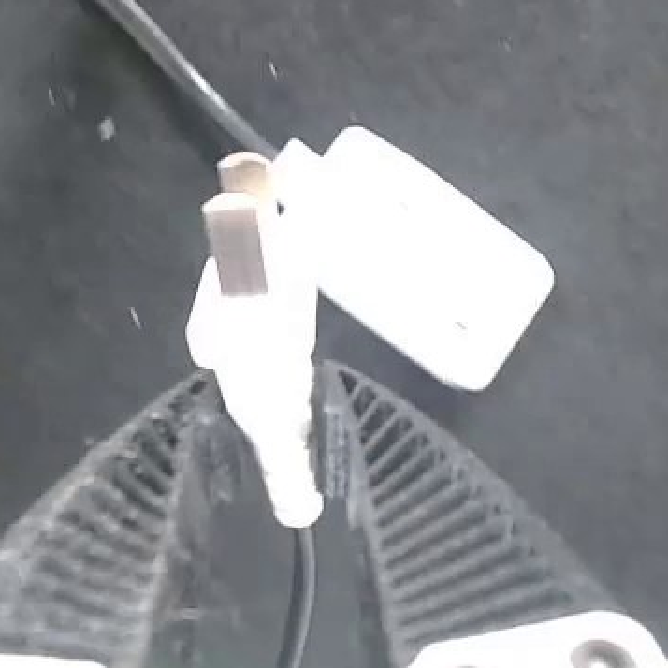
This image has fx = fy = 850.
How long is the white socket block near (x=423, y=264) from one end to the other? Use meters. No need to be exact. 0.05 m
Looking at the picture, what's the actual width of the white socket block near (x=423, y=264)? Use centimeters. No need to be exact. 3 cm
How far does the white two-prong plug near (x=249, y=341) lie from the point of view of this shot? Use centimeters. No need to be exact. 11 cm
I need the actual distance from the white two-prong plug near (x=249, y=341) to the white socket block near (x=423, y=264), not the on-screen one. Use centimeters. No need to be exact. 6 cm
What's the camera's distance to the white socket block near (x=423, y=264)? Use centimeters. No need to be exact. 16 cm
